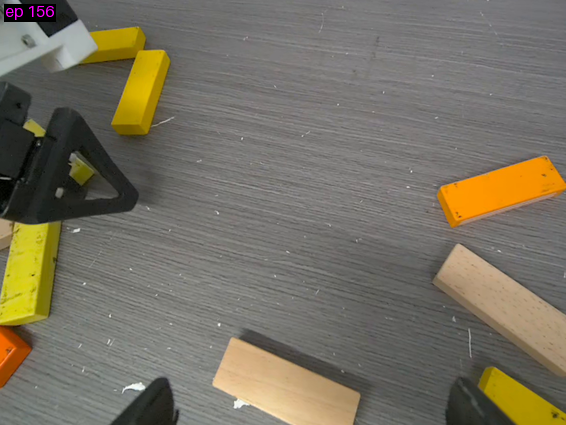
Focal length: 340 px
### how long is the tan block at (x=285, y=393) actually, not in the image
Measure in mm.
89 mm

